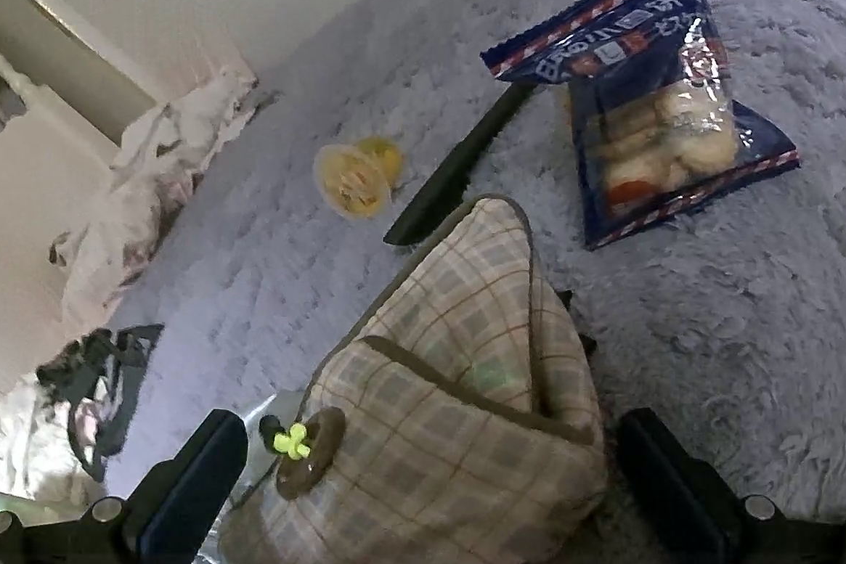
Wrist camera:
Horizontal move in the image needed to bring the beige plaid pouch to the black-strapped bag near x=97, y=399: left.
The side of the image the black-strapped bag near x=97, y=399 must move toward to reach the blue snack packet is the right.
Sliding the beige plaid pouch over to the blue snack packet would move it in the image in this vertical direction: up.
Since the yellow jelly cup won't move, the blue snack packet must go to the left in the image to meet it.
